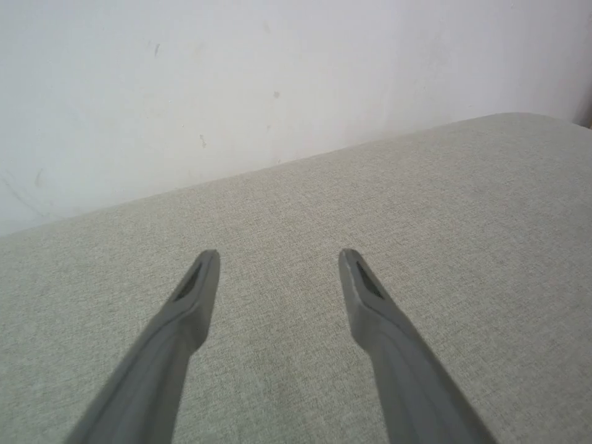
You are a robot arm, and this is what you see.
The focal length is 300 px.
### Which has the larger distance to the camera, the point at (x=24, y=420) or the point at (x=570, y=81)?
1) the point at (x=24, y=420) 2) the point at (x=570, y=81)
2

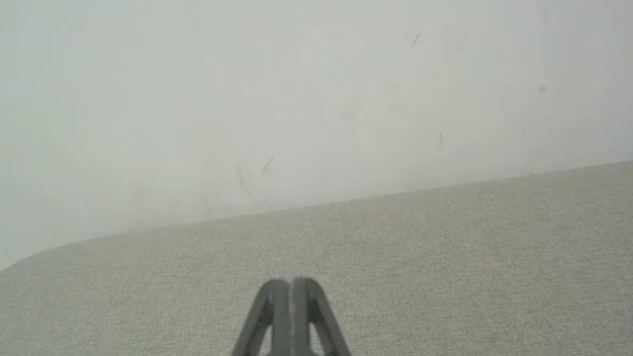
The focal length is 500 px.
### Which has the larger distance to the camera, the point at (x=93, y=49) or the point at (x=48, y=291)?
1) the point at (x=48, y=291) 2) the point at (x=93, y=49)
2

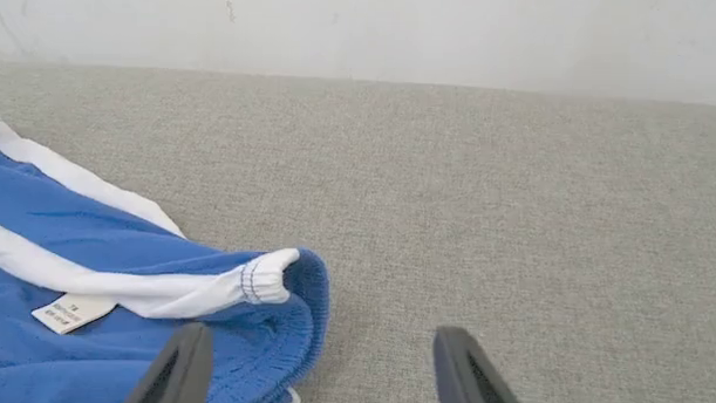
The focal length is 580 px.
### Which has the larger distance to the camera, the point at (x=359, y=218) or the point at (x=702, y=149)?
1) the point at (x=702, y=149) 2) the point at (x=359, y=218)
1

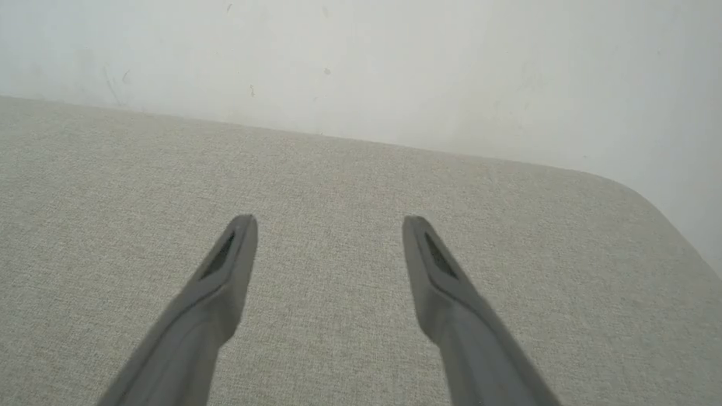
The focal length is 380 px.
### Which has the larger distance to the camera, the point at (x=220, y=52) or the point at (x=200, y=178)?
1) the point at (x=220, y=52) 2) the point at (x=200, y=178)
1

